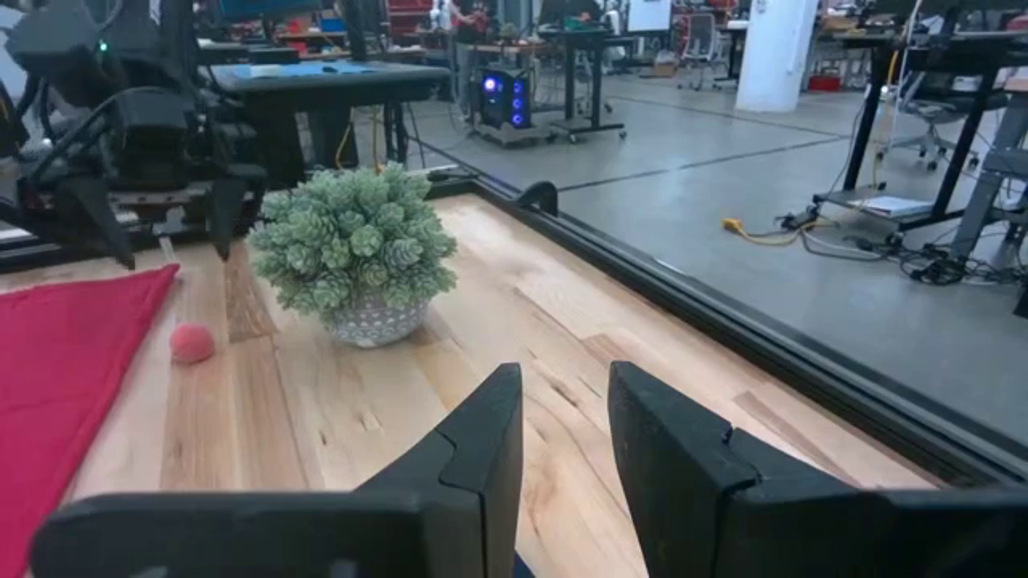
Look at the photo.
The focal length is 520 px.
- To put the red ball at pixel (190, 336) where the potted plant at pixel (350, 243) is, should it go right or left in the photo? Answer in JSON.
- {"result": "right"}
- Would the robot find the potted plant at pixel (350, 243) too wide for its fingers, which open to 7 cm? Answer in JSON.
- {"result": true}
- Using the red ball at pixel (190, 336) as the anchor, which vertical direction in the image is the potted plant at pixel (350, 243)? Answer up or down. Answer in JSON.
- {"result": "up"}
